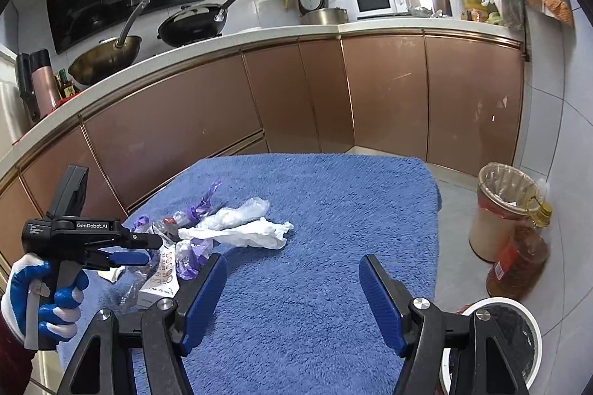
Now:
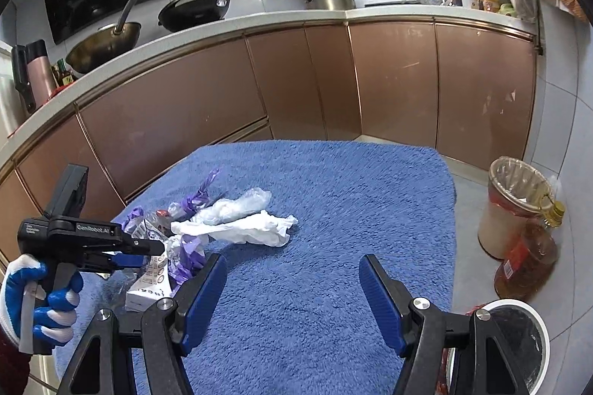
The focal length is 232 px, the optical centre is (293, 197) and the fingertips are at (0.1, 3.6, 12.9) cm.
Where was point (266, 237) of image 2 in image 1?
[265, 241]
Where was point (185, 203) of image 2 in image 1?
[190, 212]
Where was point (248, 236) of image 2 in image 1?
[249, 240]
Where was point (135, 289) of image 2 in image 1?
[146, 288]
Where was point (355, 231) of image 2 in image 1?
[344, 235]
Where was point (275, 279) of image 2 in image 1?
[275, 278]
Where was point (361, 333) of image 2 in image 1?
[351, 321]
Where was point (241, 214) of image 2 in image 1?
[242, 221]
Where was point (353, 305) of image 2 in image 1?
[343, 297]
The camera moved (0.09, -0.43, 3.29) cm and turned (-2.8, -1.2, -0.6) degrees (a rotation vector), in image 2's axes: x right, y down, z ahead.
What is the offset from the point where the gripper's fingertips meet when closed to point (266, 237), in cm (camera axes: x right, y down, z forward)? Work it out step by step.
In image 1: (265, 241)
Lens distortion: small
Corrected for the turn = (265, 241) rotated by (2.8, 1.2, 0.6) degrees = (270, 229)
Shift in y = 229 - 237 = -8 px, too small to triangulate
Depth by eye ≈ 24.9 cm
Right of the camera = (x - centre x) * depth / focal length = (266 - 293) * 24.9 / 232 = -2.9 cm
Down from the camera = (y - centre y) * depth / focal length = (237 - 197) * 24.9 / 232 = 4.3 cm
Offset = (right, down, depth) - fingertips = (-2.9, 4.3, 24.9) - (0.1, 3.6, 12.9) = (-3.0, 0.7, 12.0) cm
Would closing now pinch that exact spot? no
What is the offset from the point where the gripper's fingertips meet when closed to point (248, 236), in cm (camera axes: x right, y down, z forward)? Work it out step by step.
In image 1: (249, 240)
Lens distortion: small
Corrected for the turn = (249, 240) rotated by (2.8, 1.2, 0.6) degrees = (254, 228)
Shift in y = 228 - 236 = -8 px, too small to triangulate
Depth by eye ≈ 24.8 cm
Right of the camera ≈ -4.9 cm
Down from the camera ≈ 4.3 cm
Offset = (right, down, depth) - fingertips = (-4.9, 4.3, 24.8) - (0.1, 3.6, 12.9) = (-5.0, 0.7, 11.9) cm
Would closing now pinch that exact spot? no
